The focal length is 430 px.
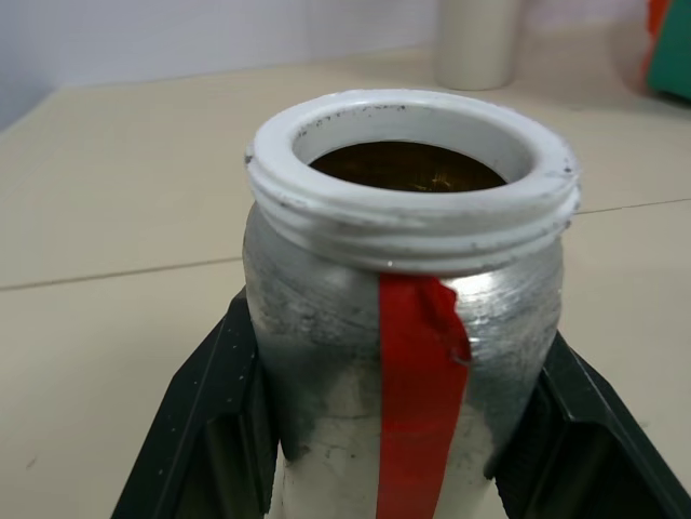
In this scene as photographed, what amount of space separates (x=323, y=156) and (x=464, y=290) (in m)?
0.031

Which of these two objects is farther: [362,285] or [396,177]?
[396,177]

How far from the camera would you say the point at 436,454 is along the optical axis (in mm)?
60

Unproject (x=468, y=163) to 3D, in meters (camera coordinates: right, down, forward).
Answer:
(0.019, -0.015, 0.068)

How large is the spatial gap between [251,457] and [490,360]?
3.7 cm

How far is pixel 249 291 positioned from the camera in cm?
6.1

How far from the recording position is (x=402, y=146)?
7.0 centimetres

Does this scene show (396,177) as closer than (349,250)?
No

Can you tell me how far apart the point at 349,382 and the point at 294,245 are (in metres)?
0.019

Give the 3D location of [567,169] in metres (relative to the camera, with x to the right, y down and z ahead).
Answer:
(0.030, -0.012, 0.057)

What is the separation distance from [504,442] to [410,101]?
0.055 meters

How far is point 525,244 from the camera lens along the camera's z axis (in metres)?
0.053

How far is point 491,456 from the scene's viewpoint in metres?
0.065

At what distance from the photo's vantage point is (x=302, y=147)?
0.063m

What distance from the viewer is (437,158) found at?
70mm

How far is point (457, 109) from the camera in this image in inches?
2.56

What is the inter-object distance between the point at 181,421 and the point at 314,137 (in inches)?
1.75

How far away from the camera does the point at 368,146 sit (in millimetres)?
70

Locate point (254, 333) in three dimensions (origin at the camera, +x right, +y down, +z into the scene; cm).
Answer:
(-1.5, 1.1, 6.8)
